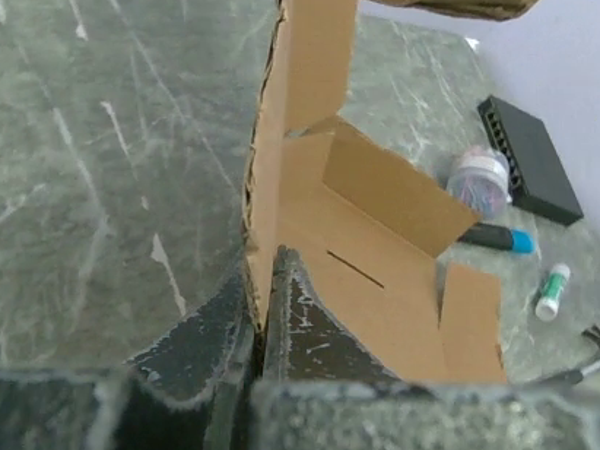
Question: Checking: how far is the spot at 427,377 from my camera right now?
Answer: 18.9 inches

Question: How much farther than the spot at 110,151 is the spot at 561,97 from the camera?
Answer: 17.2 inches

Question: Camera-to-glue stick @ 554,291 range?
Answer: 24.8 inches

Question: distance from camera to the spot at 41,417?
Answer: 1.3 inches

Question: Who is nearer to the camera, the spot at 432,216 or the spot at 304,328?
Answer: the spot at 304,328

Question: How much distance separates the camera from the spot at 9,138?
Answer: 15.6 inches

Question: distance from the spot at 432,216 to the glue stick @ 554,291?
Answer: 7.1 inches

